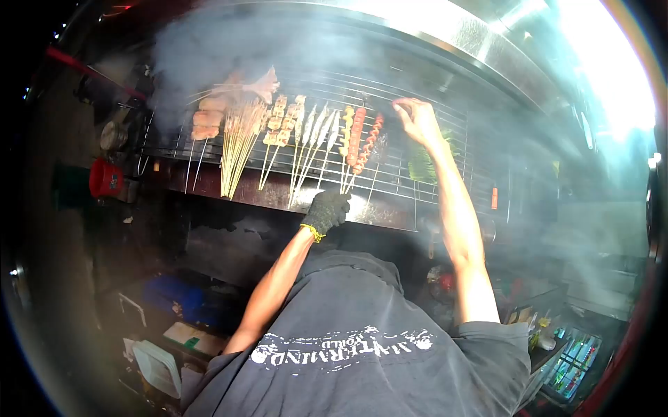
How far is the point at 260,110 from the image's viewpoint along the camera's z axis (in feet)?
1.74

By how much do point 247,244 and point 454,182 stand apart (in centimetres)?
129.2

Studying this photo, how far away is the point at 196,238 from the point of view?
4.216ft

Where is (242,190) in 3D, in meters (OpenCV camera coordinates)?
(-0.327, -0.068, 0.704)

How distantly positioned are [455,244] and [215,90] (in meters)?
0.75

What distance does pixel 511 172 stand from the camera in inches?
23.65

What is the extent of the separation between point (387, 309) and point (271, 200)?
0.52 meters

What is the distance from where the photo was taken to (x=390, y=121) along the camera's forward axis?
57.3 cm

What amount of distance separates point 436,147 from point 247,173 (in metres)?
0.60

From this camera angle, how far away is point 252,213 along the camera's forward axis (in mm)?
1353

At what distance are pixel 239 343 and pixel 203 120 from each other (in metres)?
0.59

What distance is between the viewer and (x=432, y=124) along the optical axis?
0.39m

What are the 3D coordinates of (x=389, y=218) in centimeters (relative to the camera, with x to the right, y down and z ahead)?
(19.6, 3.2, 75.8)

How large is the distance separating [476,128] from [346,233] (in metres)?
1.09

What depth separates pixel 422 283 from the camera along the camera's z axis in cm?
159.5

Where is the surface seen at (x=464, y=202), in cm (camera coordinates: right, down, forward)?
(25.9, -1.4, 37.3)

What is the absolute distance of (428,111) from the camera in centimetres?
38.8

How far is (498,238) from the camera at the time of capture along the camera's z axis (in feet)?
2.43
